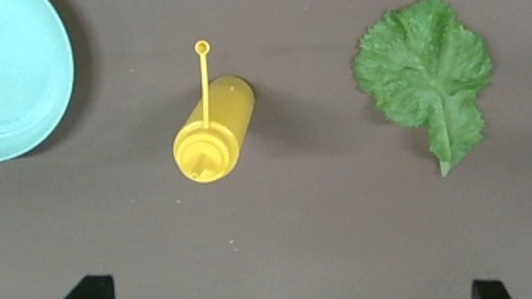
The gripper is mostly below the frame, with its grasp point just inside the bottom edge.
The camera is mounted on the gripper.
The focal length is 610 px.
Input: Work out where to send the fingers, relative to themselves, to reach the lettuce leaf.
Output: 9.3 cm to the right; 2.0 cm up; 40.0 cm forward.
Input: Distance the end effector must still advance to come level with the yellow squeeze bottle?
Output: 27.0 cm.
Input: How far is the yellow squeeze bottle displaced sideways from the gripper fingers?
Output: 7.7 cm to the left.
